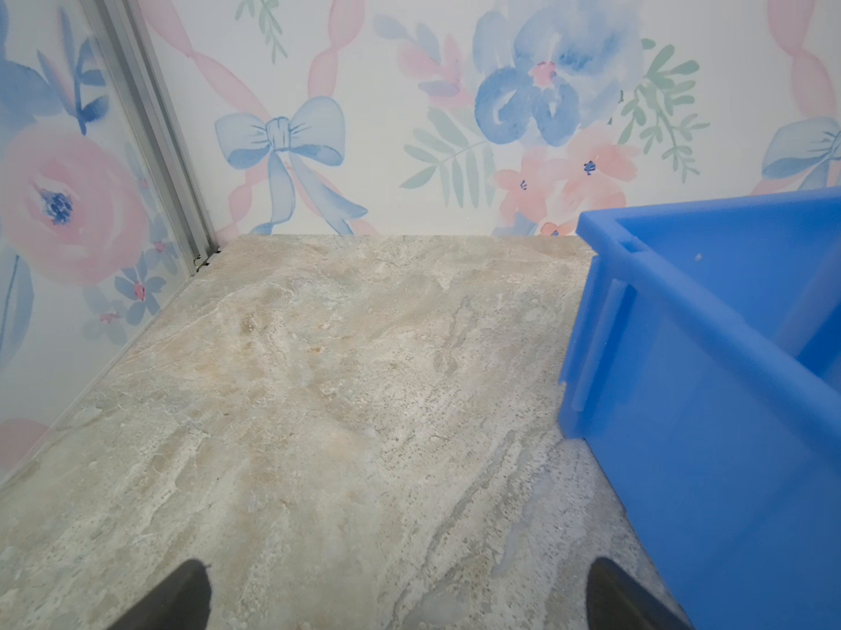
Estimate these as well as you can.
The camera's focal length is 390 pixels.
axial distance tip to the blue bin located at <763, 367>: 3.1 centimetres
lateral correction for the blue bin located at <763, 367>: right: 10.0 centimetres
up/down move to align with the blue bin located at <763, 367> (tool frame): up: 3.6 centimetres
